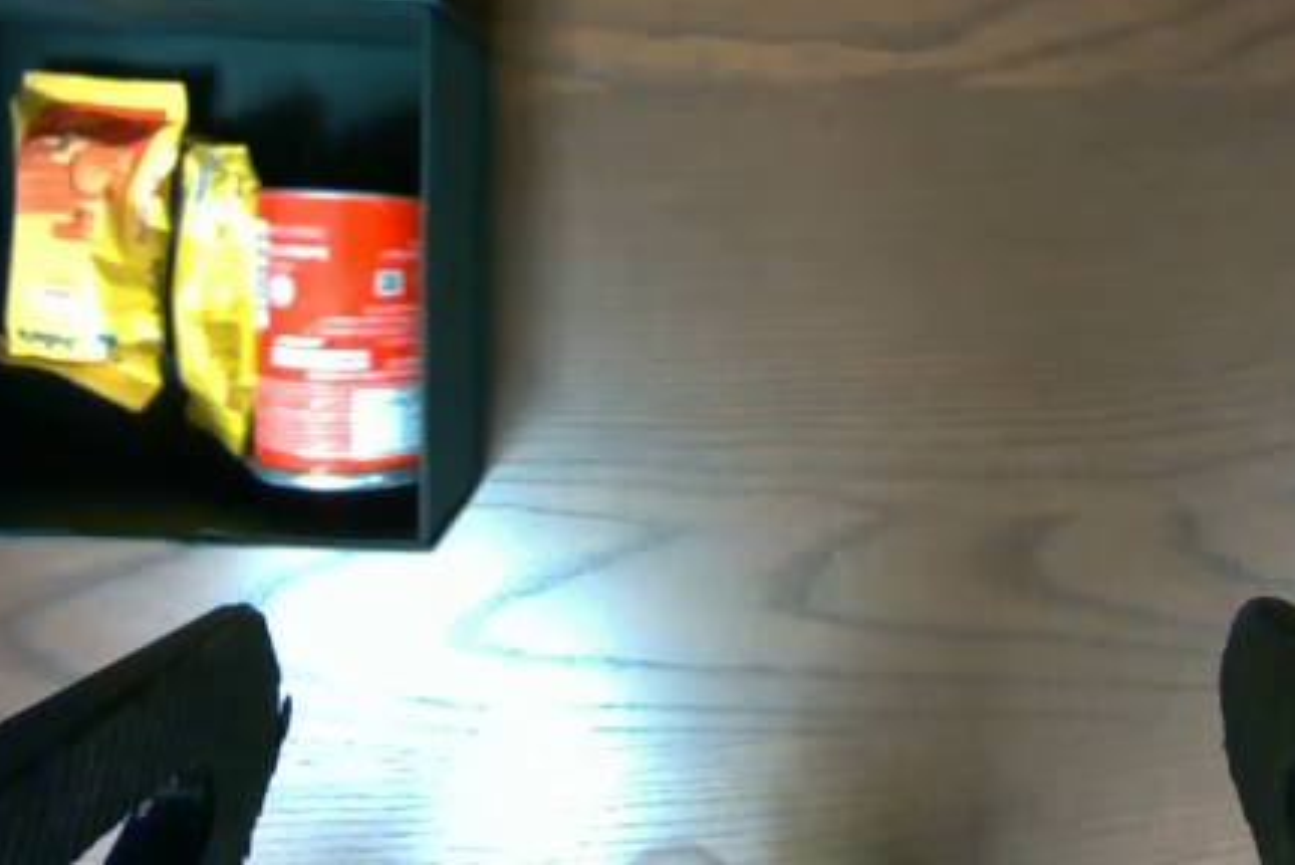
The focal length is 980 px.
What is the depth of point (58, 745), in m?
0.066
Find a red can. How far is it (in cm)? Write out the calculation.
Location: (338, 296)
Edge pixels: (334, 490), (344, 195)
Size in the image = √((344 − 334)² + (490 − 195)²) = 295 px
Real size ≈ 10.2 cm
Distance from the camera = focal length × real size / size in the image = 980 × 10.2 / 295 = 33.9 cm
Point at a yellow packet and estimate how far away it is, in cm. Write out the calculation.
Location: (218, 173)
Edge pixels: (212, 432), (216, 142)
Size in the image = √((216 − 212)² + (432 − 142)²) = 290 px
Real size ≈ 10.7 cm
Distance from the camera = focal length × real size / size in the image = 980 × 10.7 / 290 = 36.2 cm
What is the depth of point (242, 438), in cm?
36.5
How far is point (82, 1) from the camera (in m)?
0.321
